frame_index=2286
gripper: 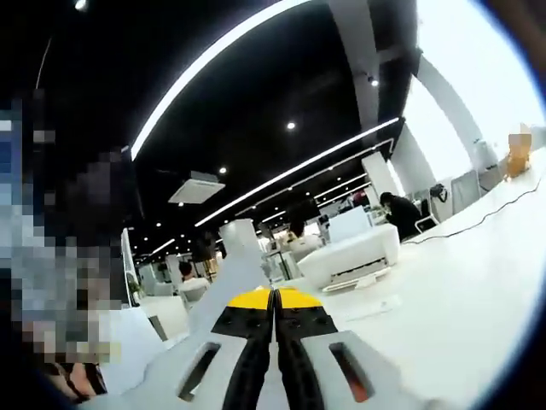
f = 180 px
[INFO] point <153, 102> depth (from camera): 5 feet
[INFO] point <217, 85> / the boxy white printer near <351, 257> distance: 7 feet
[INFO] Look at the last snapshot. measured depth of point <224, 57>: 5 feet
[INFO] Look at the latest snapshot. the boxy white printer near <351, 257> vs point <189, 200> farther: point <189, 200>
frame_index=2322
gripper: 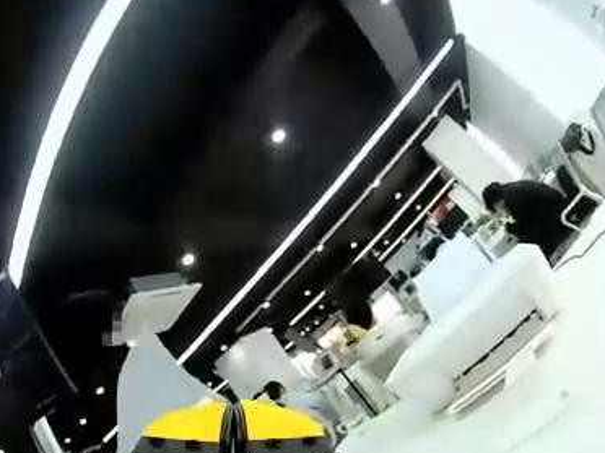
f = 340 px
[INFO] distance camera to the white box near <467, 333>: 2 feet
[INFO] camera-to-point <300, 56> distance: 8 feet
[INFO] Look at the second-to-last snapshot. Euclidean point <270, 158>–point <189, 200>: 6 feet
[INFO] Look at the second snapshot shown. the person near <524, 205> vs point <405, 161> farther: point <405, 161>
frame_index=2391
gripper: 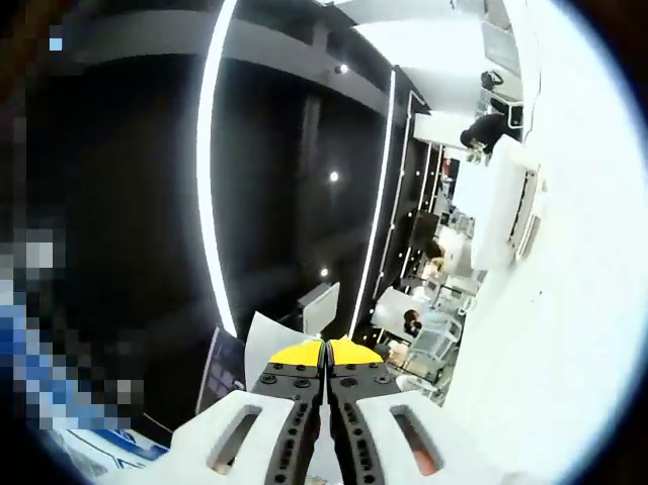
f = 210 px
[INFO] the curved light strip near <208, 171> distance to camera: 4 feet
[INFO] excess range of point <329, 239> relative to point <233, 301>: 3 feet
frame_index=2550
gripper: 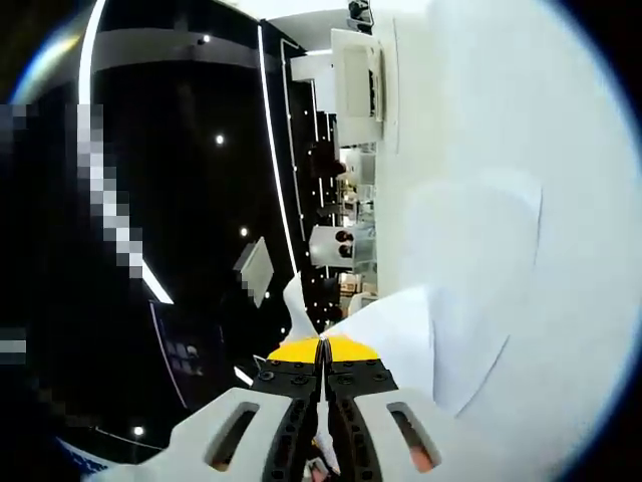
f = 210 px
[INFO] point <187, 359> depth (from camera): 2 feet
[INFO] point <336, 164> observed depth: 8 feet
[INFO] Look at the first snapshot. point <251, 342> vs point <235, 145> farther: point <235, 145>
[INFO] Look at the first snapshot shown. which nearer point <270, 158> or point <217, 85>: point <217, 85>
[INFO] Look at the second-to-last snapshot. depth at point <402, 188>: 17 feet
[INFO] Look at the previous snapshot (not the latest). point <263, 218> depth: 8 feet
